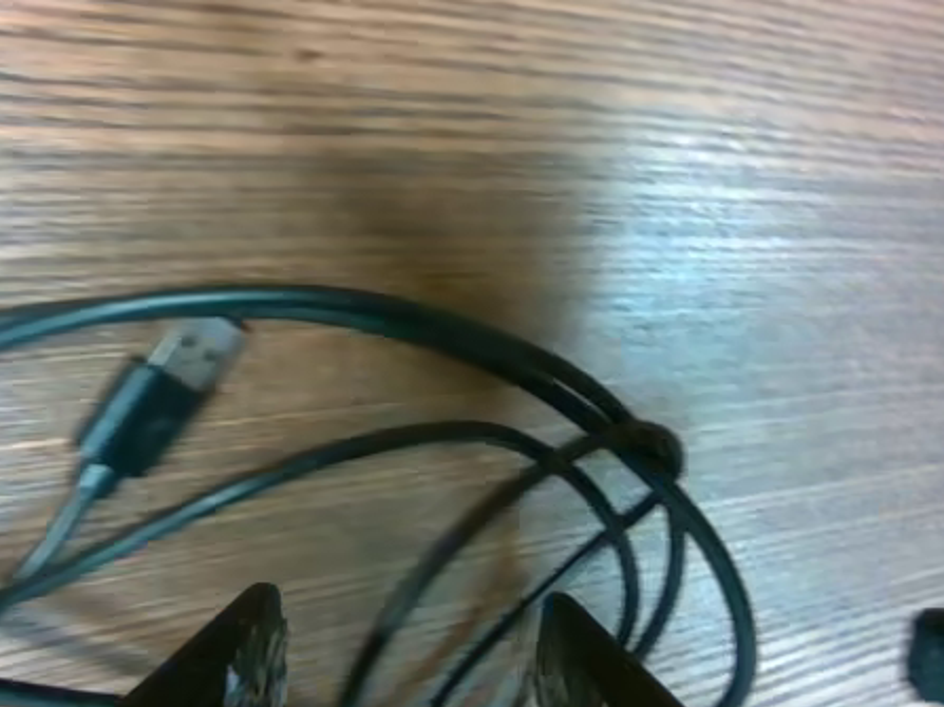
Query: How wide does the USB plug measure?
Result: 13 millimeters.
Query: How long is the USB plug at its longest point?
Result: 32 millimeters.
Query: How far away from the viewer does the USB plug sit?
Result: 115 millimeters.
